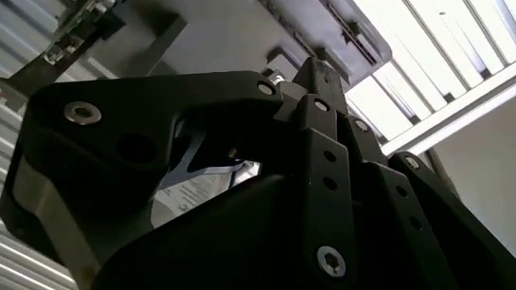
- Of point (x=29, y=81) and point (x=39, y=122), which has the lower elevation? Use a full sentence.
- Of point (x=29, y=81) and point (x=39, y=122), point (x=29, y=81) is lower.
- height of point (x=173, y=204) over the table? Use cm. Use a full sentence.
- Relative to the table, the height of point (x=173, y=204) is 11.5 centimetres.
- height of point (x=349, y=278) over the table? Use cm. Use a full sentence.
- Relative to the table, the height of point (x=349, y=278) is 27.0 centimetres.
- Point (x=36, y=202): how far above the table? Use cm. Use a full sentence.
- Point (x=36, y=202) is 25.2 centimetres above the table.
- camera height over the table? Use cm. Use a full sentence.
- The camera is 30.7 centimetres above the table.
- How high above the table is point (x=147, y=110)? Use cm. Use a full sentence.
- Point (x=147, y=110) is 23.5 centimetres above the table.
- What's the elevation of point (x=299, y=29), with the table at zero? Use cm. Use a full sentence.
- Measured up from the table, point (x=299, y=29) is at 0.0 centimetres.
